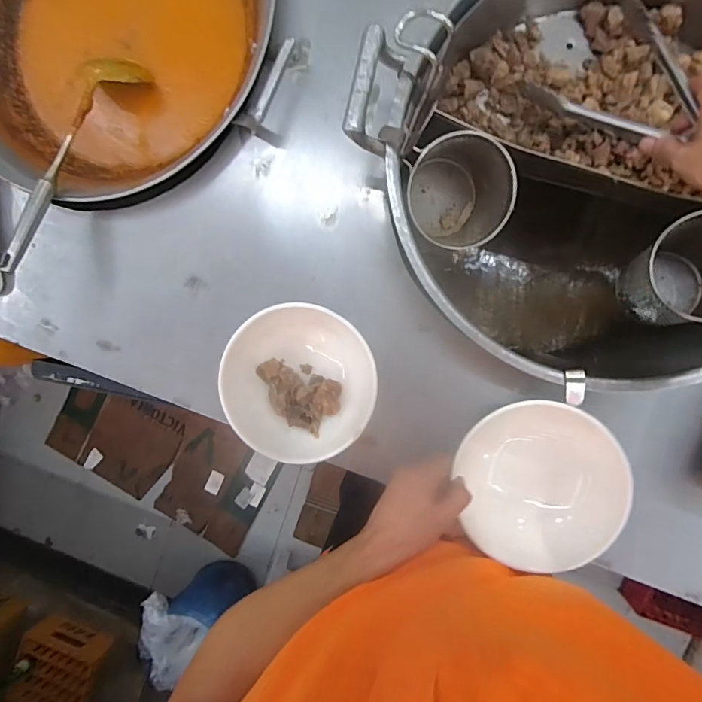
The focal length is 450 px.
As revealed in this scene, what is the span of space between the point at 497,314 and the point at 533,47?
36.8cm

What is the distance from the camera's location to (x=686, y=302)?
589mm

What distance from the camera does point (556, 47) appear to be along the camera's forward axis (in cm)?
57.6

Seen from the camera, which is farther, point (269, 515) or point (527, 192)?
point (269, 515)

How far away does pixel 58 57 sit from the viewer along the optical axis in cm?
67.0

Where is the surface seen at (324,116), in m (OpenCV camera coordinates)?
(-0.034, -0.304, 0.584)

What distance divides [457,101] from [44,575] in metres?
2.172

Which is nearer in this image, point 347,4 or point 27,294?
point 347,4

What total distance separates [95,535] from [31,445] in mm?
442

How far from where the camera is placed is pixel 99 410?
1692mm

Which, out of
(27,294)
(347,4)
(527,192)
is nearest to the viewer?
(347,4)

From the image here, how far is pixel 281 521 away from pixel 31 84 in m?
1.426

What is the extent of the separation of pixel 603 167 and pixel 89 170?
0.698 metres

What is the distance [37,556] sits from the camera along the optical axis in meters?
1.795

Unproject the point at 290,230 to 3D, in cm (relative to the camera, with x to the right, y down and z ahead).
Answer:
(-7.7, -15.2, 56.7)

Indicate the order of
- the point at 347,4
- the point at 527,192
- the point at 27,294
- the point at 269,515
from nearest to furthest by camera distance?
the point at 347,4 < the point at 27,294 < the point at 527,192 < the point at 269,515

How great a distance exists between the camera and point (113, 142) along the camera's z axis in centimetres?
68.1

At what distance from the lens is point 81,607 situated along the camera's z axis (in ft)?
5.585

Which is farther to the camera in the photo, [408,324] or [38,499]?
[38,499]

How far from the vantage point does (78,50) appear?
0.662 m

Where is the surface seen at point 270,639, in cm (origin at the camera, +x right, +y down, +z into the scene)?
(-7.2, 25.7, 39.1)

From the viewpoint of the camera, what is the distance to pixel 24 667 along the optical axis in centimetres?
163.8

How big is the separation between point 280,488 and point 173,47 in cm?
137.6
